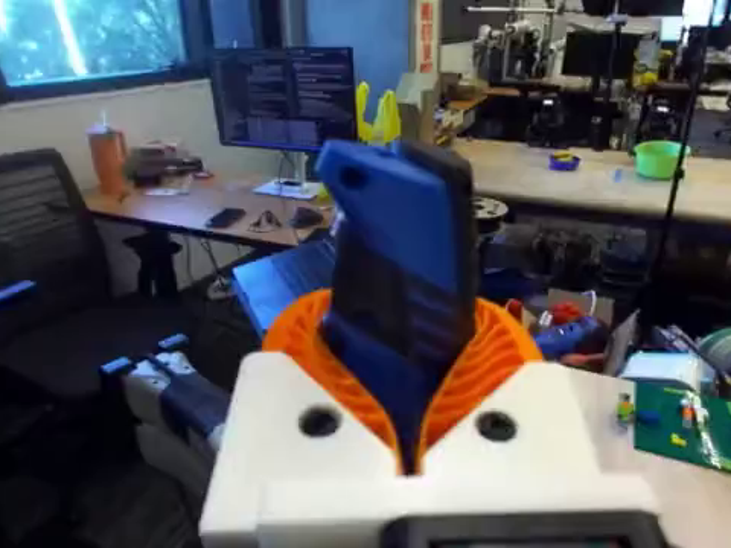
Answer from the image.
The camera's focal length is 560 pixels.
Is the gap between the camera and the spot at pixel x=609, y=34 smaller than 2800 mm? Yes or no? No
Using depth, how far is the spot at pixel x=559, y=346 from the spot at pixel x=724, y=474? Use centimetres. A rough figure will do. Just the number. 39
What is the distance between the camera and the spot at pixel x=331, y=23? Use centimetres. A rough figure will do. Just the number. 307
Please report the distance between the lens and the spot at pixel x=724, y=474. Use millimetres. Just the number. 687
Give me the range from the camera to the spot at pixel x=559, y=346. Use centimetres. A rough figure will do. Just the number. 105
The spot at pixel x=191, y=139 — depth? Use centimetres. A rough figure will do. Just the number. 288
